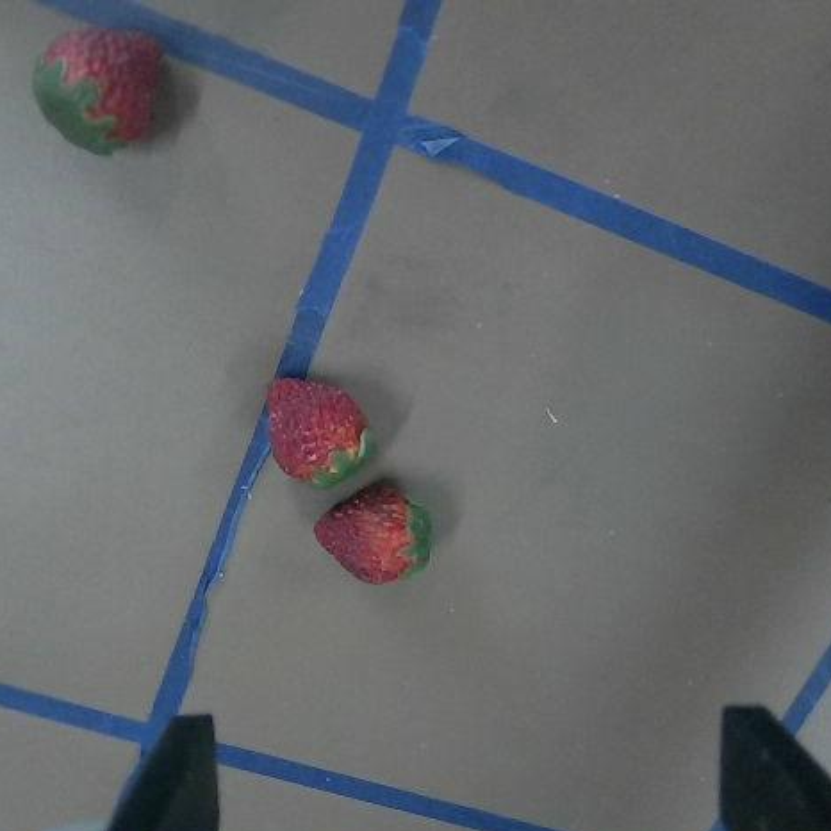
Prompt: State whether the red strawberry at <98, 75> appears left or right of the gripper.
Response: left

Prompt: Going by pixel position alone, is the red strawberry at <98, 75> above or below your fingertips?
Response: above

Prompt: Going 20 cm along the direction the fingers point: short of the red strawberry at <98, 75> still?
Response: no

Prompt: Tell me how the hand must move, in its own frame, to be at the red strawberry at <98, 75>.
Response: 9.1 cm left, 14.3 cm up, 6.7 cm forward

